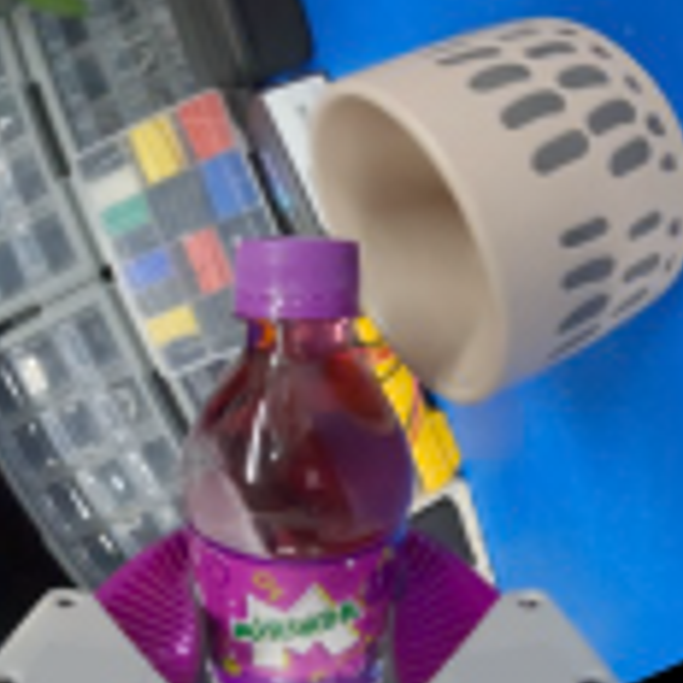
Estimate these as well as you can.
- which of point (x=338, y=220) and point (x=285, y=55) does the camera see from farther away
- point (x=285, y=55)
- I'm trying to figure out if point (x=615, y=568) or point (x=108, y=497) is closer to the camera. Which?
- point (x=615, y=568)
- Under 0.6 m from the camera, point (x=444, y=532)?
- yep
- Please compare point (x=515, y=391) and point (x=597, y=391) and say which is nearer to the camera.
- point (x=597, y=391)
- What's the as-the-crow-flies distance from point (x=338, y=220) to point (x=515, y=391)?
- 0.178 m
